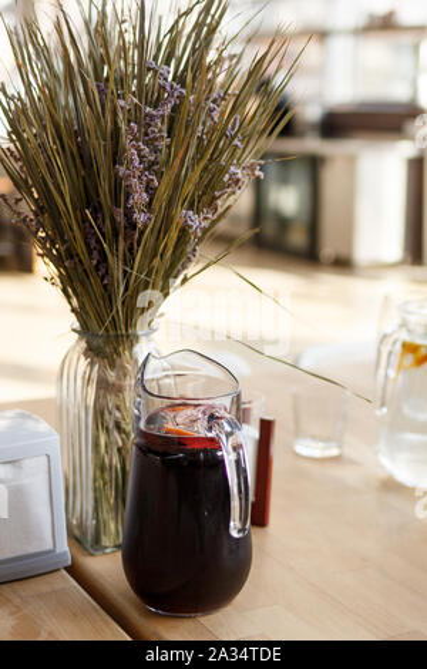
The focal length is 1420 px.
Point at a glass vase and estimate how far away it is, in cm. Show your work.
Pixel: (98, 433)
Edge pixels: (93, 552), (107, 333)
Size in pixels = sqrt((107 - 93)^2 + (552 - 333)^2) = 219 px
Physical size ≈ 21.4 cm
Distance from the camera = focal length * physical size / size in pixels = 1420 * 21.4 / 219 = 138.8 cm
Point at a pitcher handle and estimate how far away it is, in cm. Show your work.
Pixel: (234, 470)
Edge pixels: (222, 413), (244, 535)
Size in pixels = sqrt((244 - 222)^2 + (535 - 413)^2) = 124 px
Physical size ≈ 10.6 cm
Distance from the camera = focal length * physical size / size in pixels = 1420 * 10.6 / 124 = 121.4 cm
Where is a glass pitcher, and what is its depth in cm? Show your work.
Pixel: (188, 487)
Edge pixels: (188, 350), (188, 612)
Size in pixels = 612 - 350 = 262 px
Physical size ≈ 23.2 cm
Distance from the camera = focal length * physical size / size in pixels = 1420 * 23.2 / 262 = 125.7 cm
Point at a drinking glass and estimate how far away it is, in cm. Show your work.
Pixel: (319, 422)
Edge pixels: (313, 457), (325, 387)
Size in pixels = sqrt((325 - 313)^2 + (457 - 387)^2) = 71 px
Physical size ≈ 8.4 cm
Distance from the camera = focal length * physical size / size in pixels = 1420 * 8.4 / 71 = 168.0 cm
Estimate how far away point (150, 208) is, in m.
1.319
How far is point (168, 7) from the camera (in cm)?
134.8
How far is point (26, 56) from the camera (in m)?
1.309
